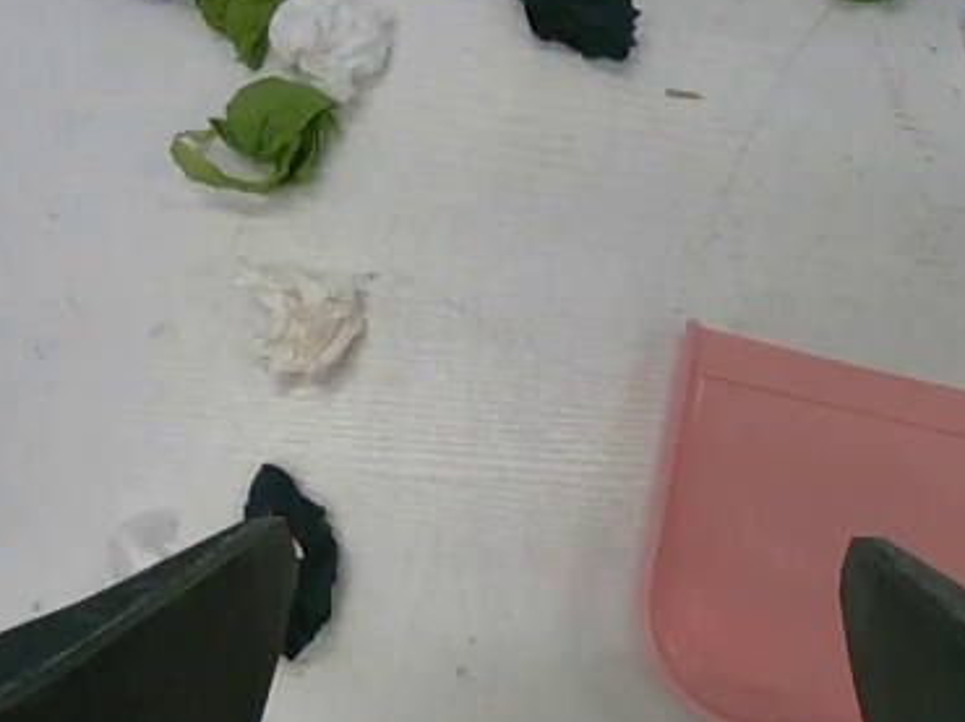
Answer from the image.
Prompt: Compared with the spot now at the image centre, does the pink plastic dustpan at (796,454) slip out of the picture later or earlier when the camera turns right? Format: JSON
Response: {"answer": "later"}

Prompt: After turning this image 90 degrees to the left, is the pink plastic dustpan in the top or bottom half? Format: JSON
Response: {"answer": "top"}

